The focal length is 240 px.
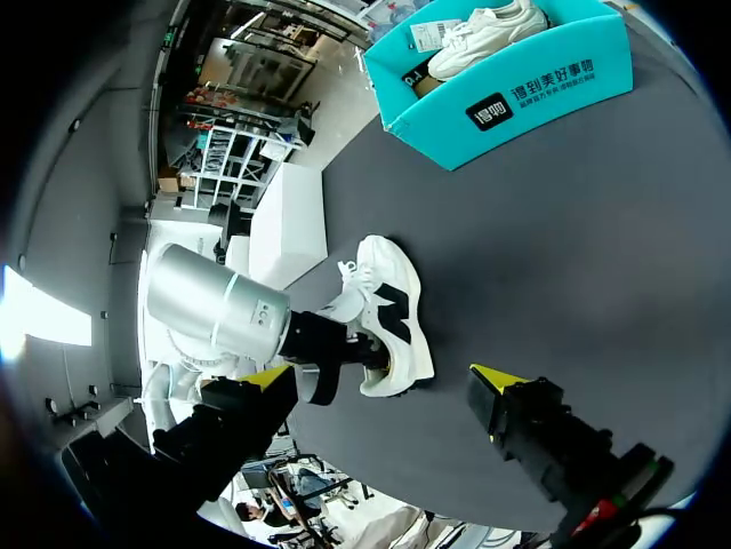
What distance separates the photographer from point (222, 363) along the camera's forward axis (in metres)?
0.264

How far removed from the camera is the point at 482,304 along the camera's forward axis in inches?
12.99

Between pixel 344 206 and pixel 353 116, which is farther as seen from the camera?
pixel 353 116

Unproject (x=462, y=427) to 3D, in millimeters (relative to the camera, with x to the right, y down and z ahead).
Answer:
(132, 243, 333)

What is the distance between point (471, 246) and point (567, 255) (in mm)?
149

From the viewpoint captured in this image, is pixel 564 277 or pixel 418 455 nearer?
pixel 564 277

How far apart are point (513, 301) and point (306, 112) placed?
12.886 feet

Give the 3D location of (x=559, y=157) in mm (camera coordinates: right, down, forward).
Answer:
(248, -175, 236)

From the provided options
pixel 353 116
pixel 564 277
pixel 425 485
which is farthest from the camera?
pixel 353 116

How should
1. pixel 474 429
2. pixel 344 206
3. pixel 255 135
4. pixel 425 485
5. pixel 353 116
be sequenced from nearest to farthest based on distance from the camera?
pixel 474 429 < pixel 425 485 < pixel 344 206 < pixel 353 116 < pixel 255 135

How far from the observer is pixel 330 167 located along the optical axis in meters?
0.678

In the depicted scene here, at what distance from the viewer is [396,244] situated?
463 millimetres

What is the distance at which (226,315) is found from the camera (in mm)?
216

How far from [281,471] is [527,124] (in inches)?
207.59

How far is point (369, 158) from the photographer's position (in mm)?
539

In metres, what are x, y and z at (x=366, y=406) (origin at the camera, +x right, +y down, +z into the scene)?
(-0.039, 0.295, 0.512)

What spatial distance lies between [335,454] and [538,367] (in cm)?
67.6

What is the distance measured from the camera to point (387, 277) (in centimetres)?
40.8

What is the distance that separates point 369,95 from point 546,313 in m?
2.551

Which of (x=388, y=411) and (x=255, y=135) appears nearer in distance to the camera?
(x=388, y=411)

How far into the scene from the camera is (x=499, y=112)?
23.5 cm

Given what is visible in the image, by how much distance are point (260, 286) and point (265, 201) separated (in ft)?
1.939

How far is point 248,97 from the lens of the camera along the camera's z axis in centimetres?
235.0
